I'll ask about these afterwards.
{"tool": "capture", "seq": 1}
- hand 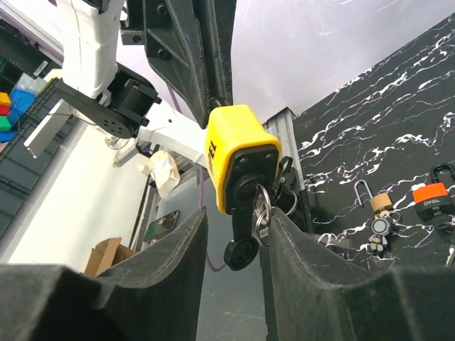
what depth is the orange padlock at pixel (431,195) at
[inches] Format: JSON {"value_in": 16.3}
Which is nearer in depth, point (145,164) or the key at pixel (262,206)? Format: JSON {"value": "key at pixel (262,206)"}
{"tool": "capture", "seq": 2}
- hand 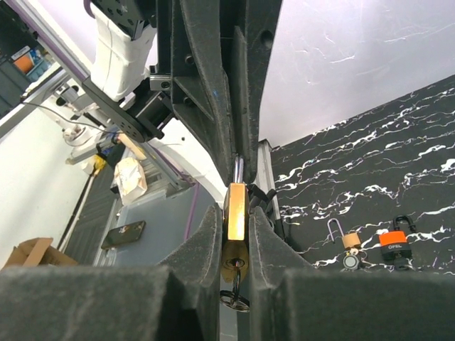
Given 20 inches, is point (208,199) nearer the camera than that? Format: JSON {"value": false}
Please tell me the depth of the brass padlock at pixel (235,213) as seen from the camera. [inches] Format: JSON {"value_in": 5.0}
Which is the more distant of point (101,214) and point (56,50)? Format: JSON {"value": "point (101,214)"}
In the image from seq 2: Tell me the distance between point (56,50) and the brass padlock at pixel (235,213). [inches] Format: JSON {"value_in": 28.2}
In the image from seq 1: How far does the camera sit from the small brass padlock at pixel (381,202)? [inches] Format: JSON {"value_in": 18.8}
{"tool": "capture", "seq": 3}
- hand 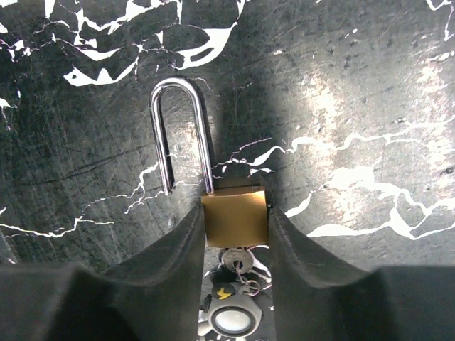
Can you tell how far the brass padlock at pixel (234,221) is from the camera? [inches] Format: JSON {"value_in": 5.6}
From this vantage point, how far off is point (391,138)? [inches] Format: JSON {"value_in": 5.3}
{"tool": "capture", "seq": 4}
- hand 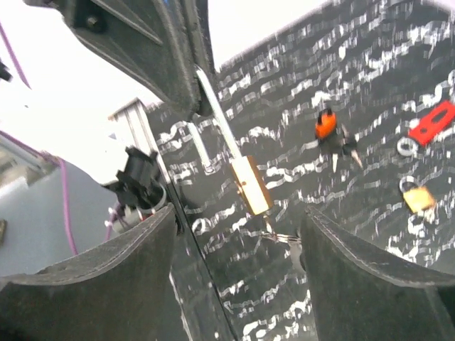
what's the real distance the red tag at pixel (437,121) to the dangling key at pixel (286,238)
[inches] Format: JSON {"value_in": 13.0}
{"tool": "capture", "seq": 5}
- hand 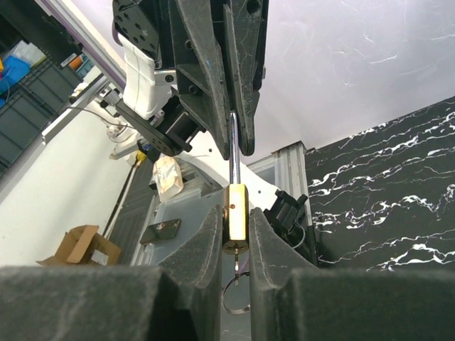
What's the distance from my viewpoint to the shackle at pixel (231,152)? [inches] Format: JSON {"value_in": 6.3}
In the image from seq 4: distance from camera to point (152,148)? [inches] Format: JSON {"value_in": 28.6}
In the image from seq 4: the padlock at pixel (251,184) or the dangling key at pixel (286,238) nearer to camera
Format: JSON {"value": "padlock"}
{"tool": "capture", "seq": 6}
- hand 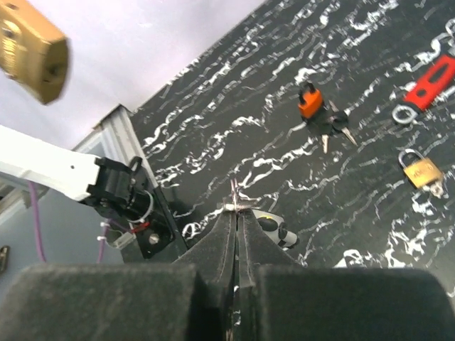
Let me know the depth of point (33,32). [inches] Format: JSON {"value_in": 3.7}
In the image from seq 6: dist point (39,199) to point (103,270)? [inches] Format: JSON {"value_in": 34.7}
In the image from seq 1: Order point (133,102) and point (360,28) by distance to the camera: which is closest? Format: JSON {"value": "point (133,102)"}
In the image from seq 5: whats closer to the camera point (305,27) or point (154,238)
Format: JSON {"value": "point (305,27)"}
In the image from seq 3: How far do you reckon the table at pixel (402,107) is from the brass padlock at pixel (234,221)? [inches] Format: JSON {"value_in": 3.6}
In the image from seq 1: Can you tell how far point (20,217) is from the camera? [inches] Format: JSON {"value_in": 82.6}
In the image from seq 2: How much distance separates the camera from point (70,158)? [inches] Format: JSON {"value_in": 55.9}
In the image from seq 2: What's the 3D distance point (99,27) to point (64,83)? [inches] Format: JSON {"value_in": 26.5}
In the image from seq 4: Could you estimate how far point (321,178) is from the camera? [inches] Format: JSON {"value_in": 21.5}
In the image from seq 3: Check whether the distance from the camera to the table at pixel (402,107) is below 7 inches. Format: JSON {"value": true}
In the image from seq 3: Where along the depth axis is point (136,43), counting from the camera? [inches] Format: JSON {"value_in": 5.4}
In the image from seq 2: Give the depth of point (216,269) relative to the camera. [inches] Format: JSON {"value_in": 3.3}
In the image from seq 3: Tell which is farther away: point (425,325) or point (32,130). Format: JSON {"value": "point (32,130)"}
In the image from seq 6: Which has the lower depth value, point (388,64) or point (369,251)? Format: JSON {"value": "point (369,251)"}
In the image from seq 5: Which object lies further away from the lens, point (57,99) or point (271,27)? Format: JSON {"value": "point (57,99)"}
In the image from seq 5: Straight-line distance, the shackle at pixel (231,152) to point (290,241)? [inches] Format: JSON {"value_in": 19.9}
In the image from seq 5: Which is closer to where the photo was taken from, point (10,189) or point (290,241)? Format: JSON {"value": "point (290,241)"}
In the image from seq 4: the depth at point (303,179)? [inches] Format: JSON {"value_in": 21.9}
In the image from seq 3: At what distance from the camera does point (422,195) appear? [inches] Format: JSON {"value_in": 5.6}
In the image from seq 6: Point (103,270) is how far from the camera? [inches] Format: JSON {"value_in": 1.3}
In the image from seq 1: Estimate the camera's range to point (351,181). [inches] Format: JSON {"value_in": 21.8}
